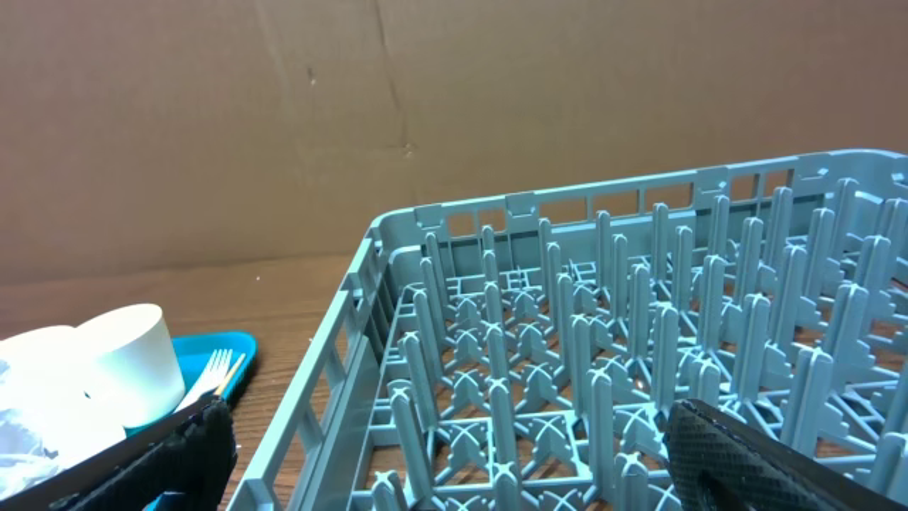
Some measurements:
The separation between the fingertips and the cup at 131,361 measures 357 mm.
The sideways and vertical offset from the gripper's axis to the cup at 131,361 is 246 mm left and 150 mm down.
